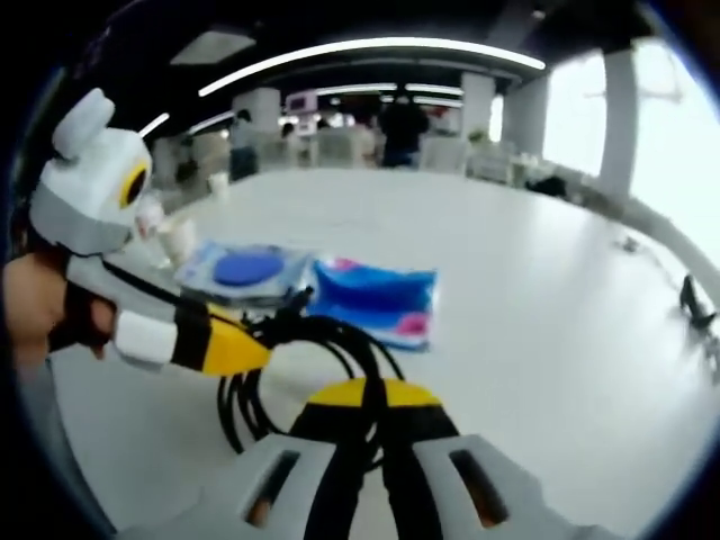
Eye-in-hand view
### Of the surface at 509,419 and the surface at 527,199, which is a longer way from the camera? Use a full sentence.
Given the surface at 509,419 and the surface at 527,199, the farther one from the lens is the surface at 527,199.

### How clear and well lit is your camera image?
The image is blurry with fisheye distortion, and the scene is bright, with the windows on the right washed out.

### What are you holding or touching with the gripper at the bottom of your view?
The yellow-tipped gripper appears to be at a loop of black cable, which lies between its jaws.

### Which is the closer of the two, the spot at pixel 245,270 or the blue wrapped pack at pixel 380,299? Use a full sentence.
In the comparison between the spot at pixel 245,270 and the blue wrapped pack at pixel 380,299, the closer to the camera is the blue wrapped pack.

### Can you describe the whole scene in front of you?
You are over a large white table with a coiled black cable and a couple of soft packs with blue on them. On the left, a hand holds another grey, white and yellow gripper. Behind the table is a large indoor space with people, chairs and windows on the right.

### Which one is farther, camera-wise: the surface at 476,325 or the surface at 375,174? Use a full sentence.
Of the two, the surface at 476,325 and the surface at 375,174, the farther is the surface at 375,174.

